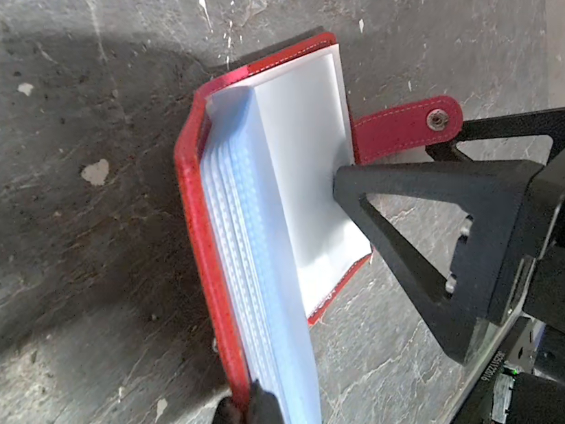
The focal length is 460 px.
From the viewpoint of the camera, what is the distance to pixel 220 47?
0.155m

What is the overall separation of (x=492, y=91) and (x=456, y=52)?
0.082m

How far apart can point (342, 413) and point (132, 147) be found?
163 mm

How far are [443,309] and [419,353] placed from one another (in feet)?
0.432

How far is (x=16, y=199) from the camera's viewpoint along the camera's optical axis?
0.107 m

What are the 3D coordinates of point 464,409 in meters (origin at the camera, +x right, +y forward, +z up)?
(0.127, 0.352, -0.128)

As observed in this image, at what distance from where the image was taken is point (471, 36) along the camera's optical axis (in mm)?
346

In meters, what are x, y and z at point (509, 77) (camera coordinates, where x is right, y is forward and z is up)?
(0.202, 0.422, 0.115)

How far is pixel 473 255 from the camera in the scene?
163mm

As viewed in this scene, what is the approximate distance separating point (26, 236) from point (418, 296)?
0.139 meters

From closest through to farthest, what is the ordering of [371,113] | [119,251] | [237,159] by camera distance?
[237,159] → [119,251] → [371,113]

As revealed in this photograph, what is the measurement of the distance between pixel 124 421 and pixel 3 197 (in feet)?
0.229

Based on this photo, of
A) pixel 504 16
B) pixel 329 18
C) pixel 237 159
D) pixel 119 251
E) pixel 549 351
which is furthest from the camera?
pixel 504 16

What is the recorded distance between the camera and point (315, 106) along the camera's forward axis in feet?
0.607

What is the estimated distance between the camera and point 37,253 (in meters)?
0.112

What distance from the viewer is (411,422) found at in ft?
0.963

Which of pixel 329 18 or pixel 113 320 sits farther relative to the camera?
pixel 329 18

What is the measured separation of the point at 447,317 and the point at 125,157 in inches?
4.92

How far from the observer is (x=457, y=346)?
17.6 centimetres

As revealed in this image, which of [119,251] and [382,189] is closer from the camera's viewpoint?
[119,251]

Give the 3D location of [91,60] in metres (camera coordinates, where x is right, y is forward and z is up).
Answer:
(-0.052, 0.119, 0.039)

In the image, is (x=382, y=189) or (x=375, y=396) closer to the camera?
(x=382, y=189)

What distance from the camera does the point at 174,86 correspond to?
141 millimetres
